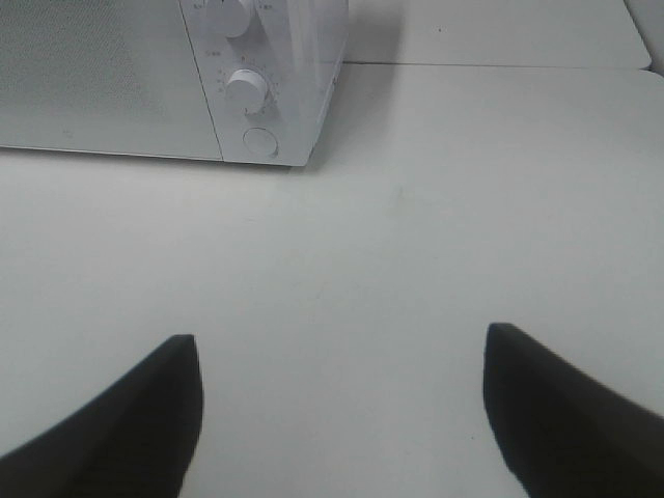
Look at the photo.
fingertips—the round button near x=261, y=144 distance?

42.5cm

